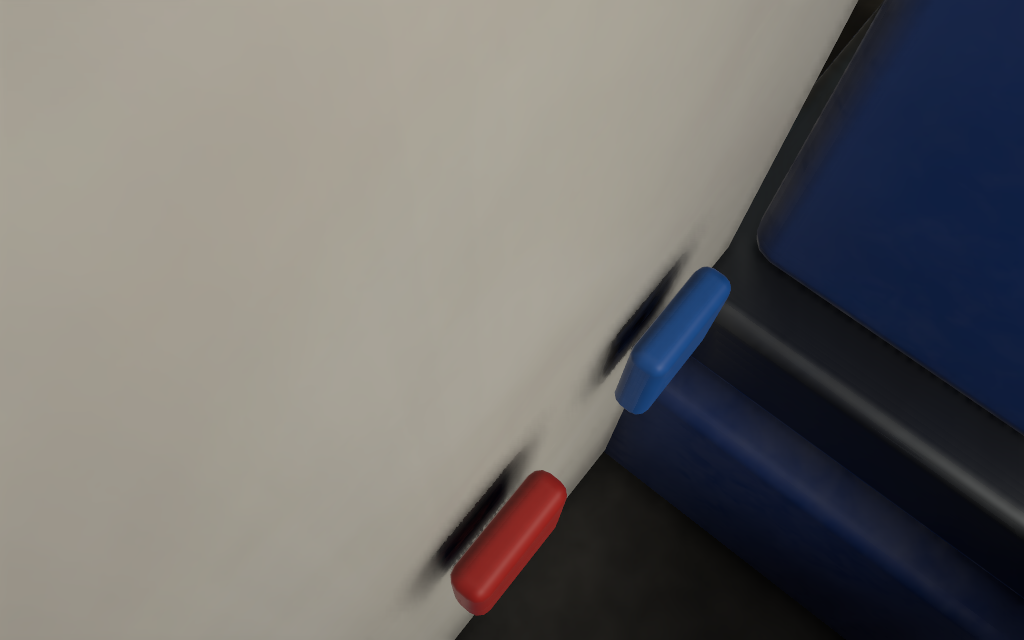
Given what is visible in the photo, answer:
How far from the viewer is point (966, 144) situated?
595 millimetres

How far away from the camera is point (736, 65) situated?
393 mm

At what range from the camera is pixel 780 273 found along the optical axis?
2.843 ft

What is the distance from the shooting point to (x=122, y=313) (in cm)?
14.0

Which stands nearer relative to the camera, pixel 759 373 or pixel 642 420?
pixel 759 373

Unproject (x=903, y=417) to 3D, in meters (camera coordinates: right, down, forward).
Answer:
(0.348, 0.087, 0.814)

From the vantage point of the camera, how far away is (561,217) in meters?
0.31

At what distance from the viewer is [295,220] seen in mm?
165

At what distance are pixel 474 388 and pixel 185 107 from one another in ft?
0.83

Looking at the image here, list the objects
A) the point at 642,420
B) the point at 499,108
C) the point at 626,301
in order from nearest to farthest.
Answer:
the point at 499,108 → the point at 626,301 → the point at 642,420

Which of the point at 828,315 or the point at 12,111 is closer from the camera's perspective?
the point at 12,111

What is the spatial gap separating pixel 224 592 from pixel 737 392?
2.497 feet

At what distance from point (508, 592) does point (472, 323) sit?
94.5cm

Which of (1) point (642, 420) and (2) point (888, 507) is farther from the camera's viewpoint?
(1) point (642, 420)

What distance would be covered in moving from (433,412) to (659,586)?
3.068 feet

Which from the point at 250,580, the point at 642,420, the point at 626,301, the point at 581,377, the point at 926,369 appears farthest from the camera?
the point at 642,420

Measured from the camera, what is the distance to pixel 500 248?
0.28 m

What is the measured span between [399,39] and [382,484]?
0.709ft

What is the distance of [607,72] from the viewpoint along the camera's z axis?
25.8 cm

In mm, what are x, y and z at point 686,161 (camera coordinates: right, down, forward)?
(83, -75, 435)

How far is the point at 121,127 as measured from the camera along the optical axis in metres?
0.12

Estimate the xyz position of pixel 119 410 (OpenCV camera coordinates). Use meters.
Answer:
(-0.067, 0.015, 0.156)

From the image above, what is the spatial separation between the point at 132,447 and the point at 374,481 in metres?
0.17
